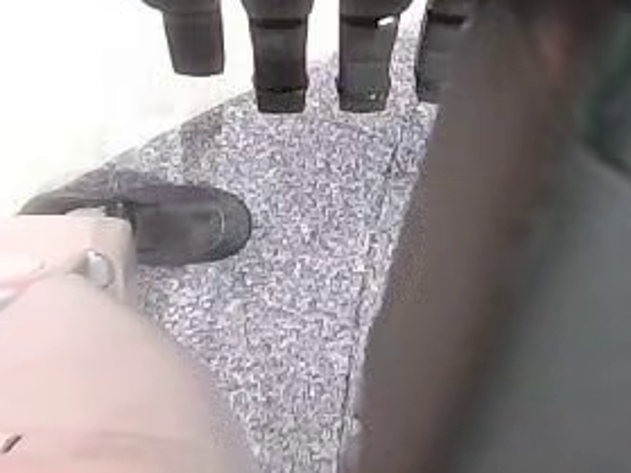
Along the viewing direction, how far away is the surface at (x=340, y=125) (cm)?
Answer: 67.3 centimetres
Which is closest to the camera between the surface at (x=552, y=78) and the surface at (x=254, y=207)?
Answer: the surface at (x=552, y=78)
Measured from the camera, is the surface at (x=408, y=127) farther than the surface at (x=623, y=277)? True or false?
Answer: true
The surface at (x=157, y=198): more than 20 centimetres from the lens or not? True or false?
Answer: true
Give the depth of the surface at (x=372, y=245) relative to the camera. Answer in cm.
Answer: 68.2 centimetres
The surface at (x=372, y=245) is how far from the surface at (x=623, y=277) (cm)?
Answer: 62.0 centimetres
